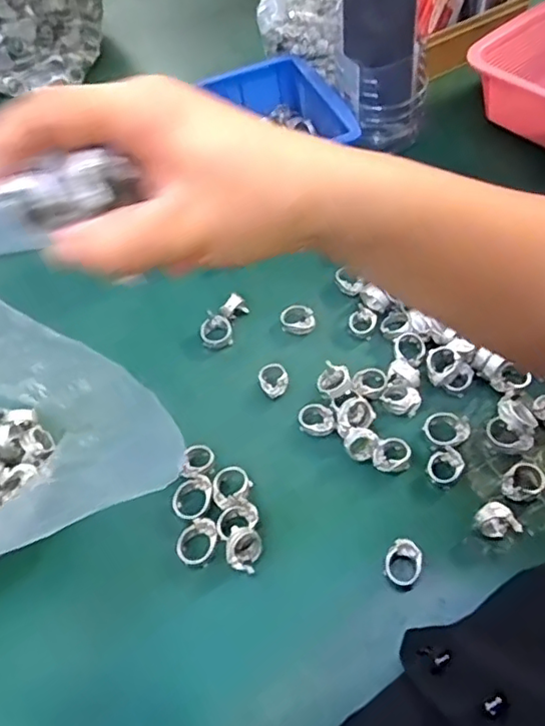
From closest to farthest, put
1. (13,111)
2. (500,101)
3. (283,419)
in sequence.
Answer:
(13,111) → (283,419) → (500,101)

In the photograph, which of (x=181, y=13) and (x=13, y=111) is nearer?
(x=13, y=111)

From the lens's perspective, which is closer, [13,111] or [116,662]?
[13,111]

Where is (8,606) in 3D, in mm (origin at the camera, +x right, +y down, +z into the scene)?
(-176, 162, 412)

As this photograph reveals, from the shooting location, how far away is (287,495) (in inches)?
17.32

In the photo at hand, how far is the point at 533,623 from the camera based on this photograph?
0.25 meters

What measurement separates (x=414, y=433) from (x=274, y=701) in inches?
7.82

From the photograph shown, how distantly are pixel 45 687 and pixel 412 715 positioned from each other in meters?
0.26

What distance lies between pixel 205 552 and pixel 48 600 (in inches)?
4.46

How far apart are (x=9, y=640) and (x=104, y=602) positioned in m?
0.06

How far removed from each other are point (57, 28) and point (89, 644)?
71.4 centimetres

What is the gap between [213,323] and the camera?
511 mm

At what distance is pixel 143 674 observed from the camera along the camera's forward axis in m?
0.40

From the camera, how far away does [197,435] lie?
19.12 inches

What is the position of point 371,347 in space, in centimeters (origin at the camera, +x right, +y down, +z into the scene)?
(8.3, -1.3, 48.4)

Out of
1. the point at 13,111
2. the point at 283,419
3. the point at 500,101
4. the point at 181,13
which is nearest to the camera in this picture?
the point at 13,111

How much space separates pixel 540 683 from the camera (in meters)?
0.22

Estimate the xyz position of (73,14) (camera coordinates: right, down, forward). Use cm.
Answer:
(-25.8, -45.3, 73.7)

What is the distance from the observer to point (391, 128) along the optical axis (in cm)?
62.1

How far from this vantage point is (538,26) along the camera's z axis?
1.921ft

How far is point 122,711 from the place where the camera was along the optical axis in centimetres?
38.8

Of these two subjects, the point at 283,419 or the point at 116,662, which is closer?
the point at 116,662

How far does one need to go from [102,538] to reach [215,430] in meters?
0.11
